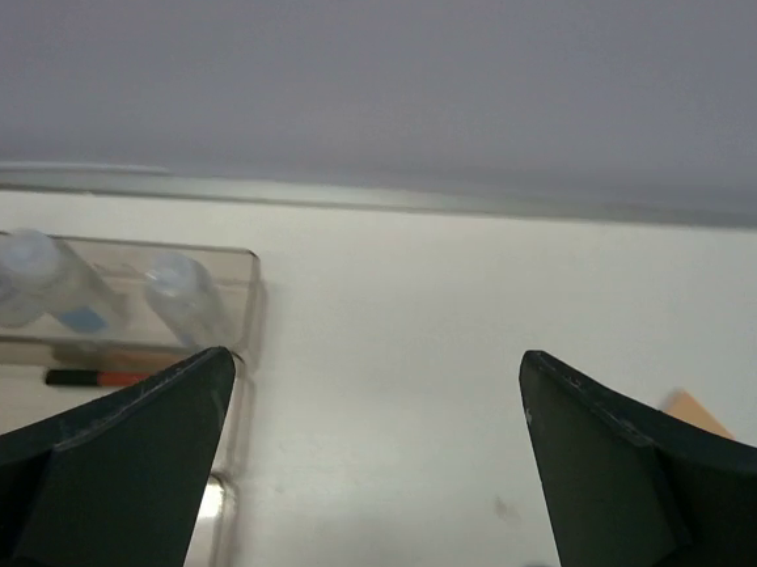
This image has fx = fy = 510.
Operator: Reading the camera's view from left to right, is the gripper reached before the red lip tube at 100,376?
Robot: No
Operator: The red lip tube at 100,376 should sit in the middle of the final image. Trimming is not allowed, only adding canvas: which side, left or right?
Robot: Left
